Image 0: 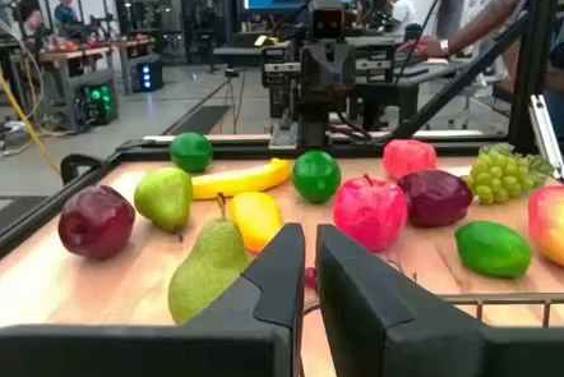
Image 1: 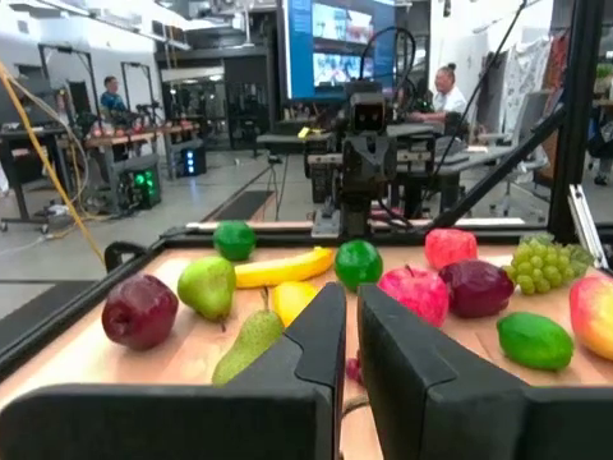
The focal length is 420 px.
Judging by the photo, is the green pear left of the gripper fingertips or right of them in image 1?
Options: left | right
left
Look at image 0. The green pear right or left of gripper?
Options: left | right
left
